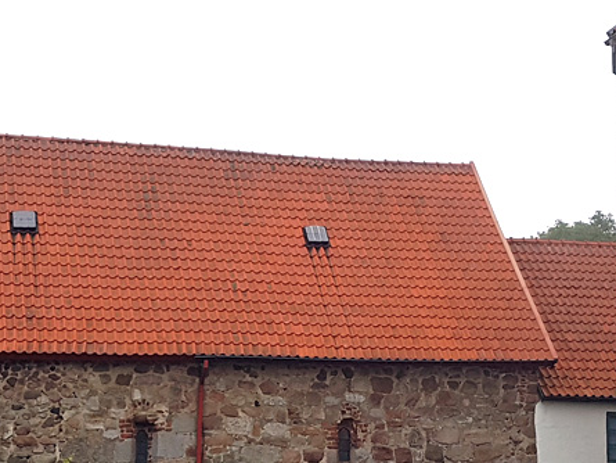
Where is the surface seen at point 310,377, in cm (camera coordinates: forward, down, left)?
(2059, 202, -4)

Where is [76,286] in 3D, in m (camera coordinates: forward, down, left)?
(20.68, 0.75, 3.18)

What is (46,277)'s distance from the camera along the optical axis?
20681 millimetres

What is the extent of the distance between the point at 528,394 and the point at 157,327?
544 cm

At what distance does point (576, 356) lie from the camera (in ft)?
73.7

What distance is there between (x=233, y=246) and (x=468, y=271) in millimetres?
3681

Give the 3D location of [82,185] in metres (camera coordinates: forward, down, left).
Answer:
(22.77, -0.70, 3.41)

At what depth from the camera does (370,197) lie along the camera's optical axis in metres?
24.1

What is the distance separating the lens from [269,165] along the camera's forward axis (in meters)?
24.2

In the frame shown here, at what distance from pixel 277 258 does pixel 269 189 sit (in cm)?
180

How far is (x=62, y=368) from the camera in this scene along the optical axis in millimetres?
19637

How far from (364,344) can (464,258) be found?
10.4 feet

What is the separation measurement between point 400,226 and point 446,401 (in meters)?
3.59

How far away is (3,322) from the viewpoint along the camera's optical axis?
19676 mm

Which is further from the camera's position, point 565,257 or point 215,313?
point 565,257

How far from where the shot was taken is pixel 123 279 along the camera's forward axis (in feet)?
69.0

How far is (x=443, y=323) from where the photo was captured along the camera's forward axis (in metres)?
21.6

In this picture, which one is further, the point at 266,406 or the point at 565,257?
the point at 565,257

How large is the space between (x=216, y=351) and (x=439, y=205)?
19.3ft

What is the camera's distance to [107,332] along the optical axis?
1996 centimetres
